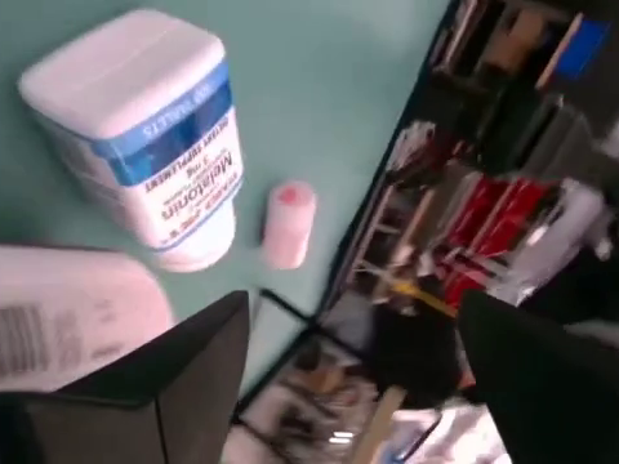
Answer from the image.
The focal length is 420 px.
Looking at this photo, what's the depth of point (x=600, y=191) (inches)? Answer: 14.3 inches
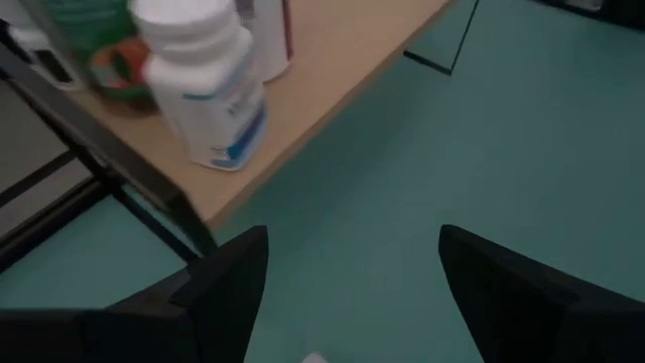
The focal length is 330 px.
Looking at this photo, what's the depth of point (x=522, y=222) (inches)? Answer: 13.1 inches
